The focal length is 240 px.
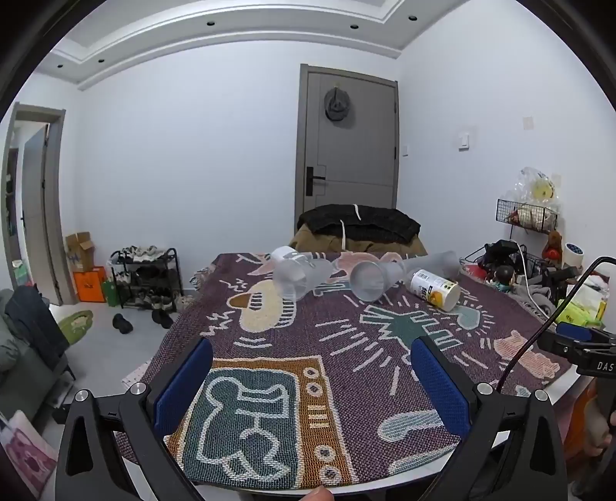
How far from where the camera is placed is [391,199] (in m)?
1.928

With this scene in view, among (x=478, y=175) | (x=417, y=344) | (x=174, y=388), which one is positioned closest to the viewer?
(x=174, y=388)

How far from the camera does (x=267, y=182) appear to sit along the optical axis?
173.7cm

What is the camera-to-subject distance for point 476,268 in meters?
0.730

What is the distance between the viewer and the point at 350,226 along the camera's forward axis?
0.913 metres

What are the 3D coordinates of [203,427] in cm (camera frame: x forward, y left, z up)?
(18.8, 11.1, -16.6)

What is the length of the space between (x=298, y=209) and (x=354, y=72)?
1.333 meters

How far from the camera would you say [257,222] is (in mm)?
1829

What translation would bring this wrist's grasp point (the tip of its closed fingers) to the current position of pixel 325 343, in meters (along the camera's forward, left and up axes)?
(0.219, -0.023, -0.081)

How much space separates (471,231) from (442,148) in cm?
58.6

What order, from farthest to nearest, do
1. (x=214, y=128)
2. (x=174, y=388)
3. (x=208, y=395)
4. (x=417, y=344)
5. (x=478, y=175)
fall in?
1. (x=214, y=128)
2. (x=478, y=175)
3. (x=208, y=395)
4. (x=417, y=344)
5. (x=174, y=388)

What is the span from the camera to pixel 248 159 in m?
1.652

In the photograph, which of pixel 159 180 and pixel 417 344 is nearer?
pixel 417 344

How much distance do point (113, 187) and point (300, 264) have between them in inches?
83.82

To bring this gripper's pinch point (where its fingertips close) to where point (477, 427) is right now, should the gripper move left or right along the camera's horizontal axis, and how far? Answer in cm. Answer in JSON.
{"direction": "right", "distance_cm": 5.1}

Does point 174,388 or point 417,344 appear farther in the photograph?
point 417,344

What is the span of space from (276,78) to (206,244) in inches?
58.96

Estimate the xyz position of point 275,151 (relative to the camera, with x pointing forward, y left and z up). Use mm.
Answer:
(1665, 264, 894)

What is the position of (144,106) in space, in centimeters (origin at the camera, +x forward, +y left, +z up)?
(129.4, 142.2, 138.3)

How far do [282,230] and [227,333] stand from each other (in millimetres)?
1580

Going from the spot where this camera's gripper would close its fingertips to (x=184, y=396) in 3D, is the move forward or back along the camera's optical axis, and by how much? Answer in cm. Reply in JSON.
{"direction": "back", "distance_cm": 5.9}

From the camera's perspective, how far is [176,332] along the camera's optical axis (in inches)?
11.86

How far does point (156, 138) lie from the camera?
1.434 metres

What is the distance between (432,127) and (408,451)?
1.752 m

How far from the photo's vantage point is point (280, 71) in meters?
1.429

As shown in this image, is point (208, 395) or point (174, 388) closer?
point (174, 388)

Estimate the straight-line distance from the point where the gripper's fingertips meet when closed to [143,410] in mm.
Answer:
96
